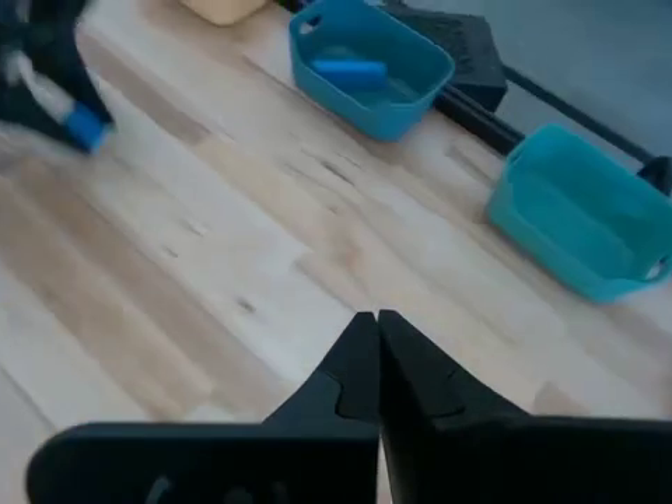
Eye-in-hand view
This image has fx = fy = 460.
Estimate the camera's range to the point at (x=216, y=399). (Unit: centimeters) 31.6cm
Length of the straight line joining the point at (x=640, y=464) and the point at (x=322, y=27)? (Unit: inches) 20.6in
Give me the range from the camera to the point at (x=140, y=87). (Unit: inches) 17.3in
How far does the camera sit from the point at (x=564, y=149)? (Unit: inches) 16.7in
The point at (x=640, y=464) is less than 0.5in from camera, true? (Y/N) N
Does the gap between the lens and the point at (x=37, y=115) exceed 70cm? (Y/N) N
